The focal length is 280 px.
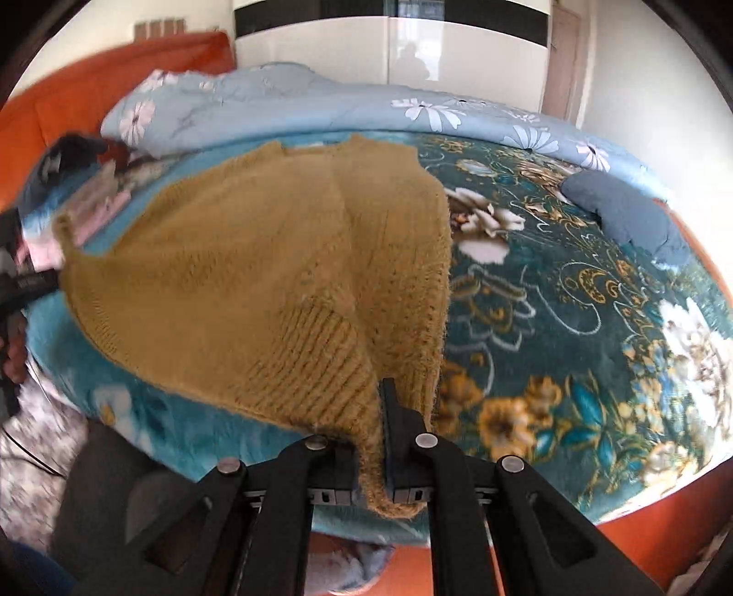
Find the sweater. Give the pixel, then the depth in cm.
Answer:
(255, 266), 18.7 cm

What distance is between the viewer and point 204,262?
0.645 ft

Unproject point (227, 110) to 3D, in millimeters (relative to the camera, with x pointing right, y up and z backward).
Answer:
(-387, 571, -562)

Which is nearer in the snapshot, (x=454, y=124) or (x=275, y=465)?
(x=275, y=465)

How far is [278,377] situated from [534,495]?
10.8 centimetres

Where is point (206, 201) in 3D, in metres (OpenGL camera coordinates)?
(-0.190, 0.135, -0.278)

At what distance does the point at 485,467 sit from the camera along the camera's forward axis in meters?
0.068

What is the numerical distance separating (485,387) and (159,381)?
19.7 centimetres

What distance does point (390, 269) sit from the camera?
185 millimetres

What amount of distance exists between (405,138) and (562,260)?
370 mm

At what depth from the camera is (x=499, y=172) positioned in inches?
14.54

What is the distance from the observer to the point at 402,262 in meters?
0.191

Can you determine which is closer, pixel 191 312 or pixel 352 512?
pixel 352 512

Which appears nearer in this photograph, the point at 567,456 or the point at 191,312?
the point at 567,456

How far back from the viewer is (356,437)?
84mm

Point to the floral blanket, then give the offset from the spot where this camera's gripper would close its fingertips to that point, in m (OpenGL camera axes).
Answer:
(573, 321), offset (0.170, 0.031, -0.057)

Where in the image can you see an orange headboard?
(109,82)

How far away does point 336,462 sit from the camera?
0.242 ft

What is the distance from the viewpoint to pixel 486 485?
2.45 inches

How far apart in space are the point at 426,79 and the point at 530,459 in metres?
2.024
